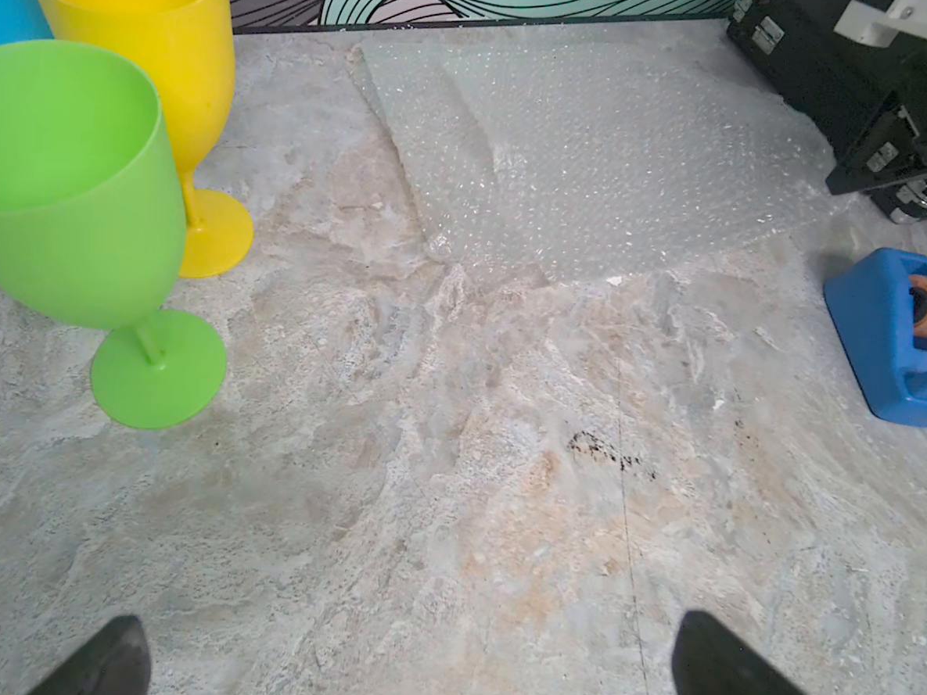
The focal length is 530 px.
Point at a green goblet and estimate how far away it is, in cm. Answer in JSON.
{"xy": [26, 141], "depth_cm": 21.0}
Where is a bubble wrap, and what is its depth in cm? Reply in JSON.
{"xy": [589, 160], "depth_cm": 45.9}
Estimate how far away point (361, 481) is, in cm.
30.3
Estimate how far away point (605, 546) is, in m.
0.304
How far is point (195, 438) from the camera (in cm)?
30.2
